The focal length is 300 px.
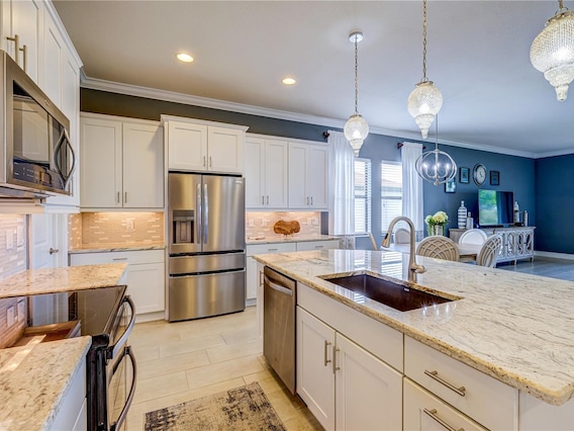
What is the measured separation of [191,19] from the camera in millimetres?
2419

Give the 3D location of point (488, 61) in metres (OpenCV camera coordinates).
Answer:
(2.08, -1.59, 2.95)

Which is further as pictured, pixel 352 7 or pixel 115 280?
pixel 352 7

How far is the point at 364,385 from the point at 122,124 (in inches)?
144

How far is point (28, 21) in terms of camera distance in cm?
155

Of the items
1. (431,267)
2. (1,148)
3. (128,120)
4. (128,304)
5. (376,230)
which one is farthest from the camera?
(376,230)

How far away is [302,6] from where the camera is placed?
2212 millimetres

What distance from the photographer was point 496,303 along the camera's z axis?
1.23 metres

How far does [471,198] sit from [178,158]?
645 centimetres

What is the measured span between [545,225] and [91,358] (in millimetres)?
10154

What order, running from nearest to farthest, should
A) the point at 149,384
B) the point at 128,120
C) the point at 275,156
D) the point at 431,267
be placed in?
the point at 431,267 < the point at 149,384 < the point at 128,120 < the point at 275,156

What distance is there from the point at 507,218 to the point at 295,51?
693 cm

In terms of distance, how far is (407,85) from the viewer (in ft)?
11.6

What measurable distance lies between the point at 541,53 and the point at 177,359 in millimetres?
3333

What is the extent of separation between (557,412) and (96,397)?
143 centimetres

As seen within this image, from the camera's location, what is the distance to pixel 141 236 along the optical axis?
153 inches

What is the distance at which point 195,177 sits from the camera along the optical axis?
360 cm

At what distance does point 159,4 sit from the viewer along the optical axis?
225 centimetres

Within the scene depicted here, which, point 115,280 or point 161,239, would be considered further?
point 161,239

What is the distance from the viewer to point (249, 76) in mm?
3396

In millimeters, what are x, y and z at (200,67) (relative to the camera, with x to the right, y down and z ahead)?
(-916, -1582, 3202)

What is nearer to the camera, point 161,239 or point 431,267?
point 431,267

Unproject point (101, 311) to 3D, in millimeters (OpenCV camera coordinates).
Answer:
(-821, 425, 1353)
